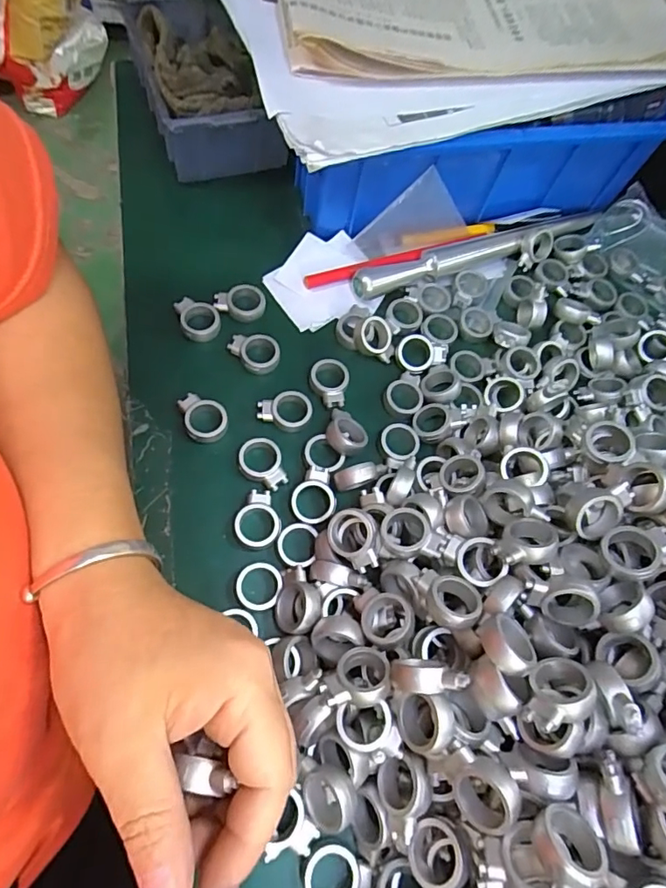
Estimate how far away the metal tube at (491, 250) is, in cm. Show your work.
Edge pixels: (352, 288), (599, 218)
Real size: about 19.2 cm
Size in pixels = sqrt((599 - 352)^2 + (288 - 218)^2) = 257 px
Focal length: about 510 px
Depth = focal length * real size / size in pixels = 510 * 19.2 / 257 = 38.1 cm
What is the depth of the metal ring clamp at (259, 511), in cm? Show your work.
Edge pixels: (257, 489), (257, 549)
Real size: about 3.5 cm
Size in pixels = 549 - 489 = 60 px
Depth = focal length * real size / size in pixels = 510 * 3.5 / 60 = 29.8 cm
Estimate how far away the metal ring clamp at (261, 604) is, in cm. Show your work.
Edge pixels: (258, 562), (258, 612)
Real size: about 2.8 cm
Size in pixels = 612 - 562 = 50 px
Depth = focal length * real size / size in pixels = 510 * 2.8 / 50 = 28.6 cm
